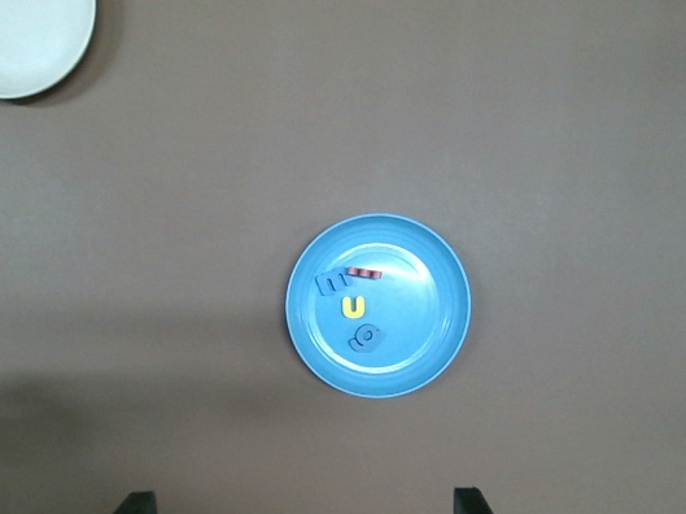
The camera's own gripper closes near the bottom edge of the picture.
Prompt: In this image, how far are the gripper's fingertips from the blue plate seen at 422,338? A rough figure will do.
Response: around 16 inches

